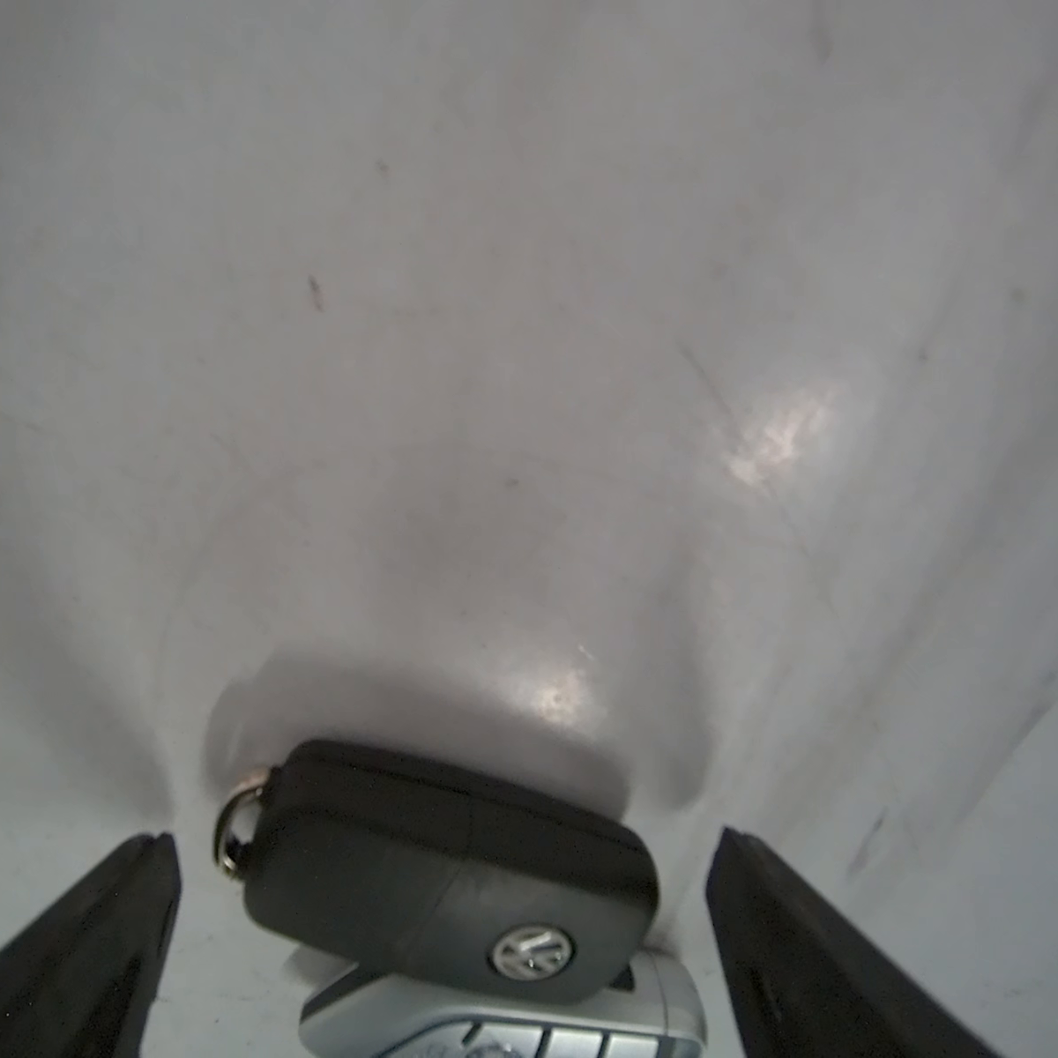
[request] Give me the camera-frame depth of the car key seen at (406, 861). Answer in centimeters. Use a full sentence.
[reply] The range from the camera to the car key seen at (406, 861) is 8.8 centimeters.
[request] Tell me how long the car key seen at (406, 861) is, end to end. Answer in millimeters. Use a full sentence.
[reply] The longest visible dimension of the car key seen at (406, 861) is 69 millimeters.
